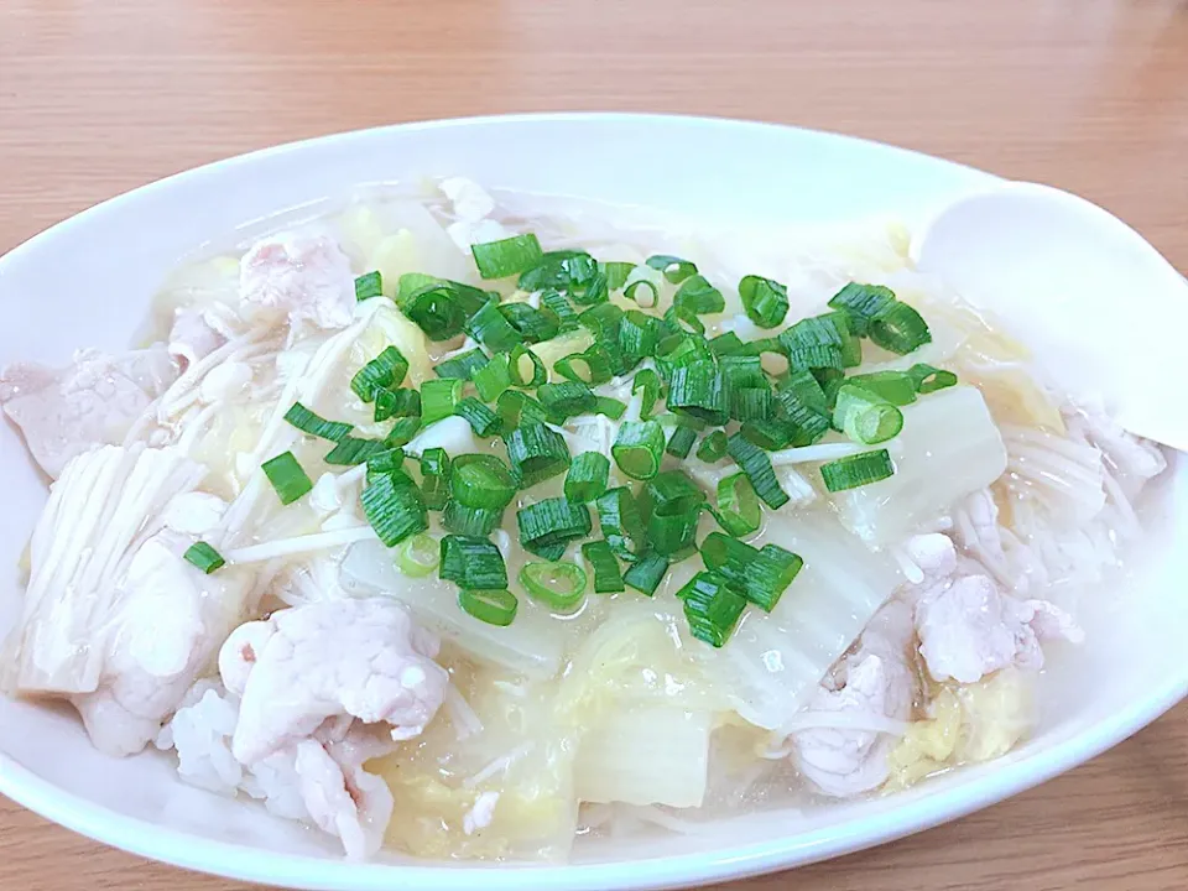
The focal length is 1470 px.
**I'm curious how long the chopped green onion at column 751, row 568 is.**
I'd guess 1.9 centimeters.

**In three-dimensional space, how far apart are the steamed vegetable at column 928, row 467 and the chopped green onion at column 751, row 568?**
Roughly 5.1 centimeters.

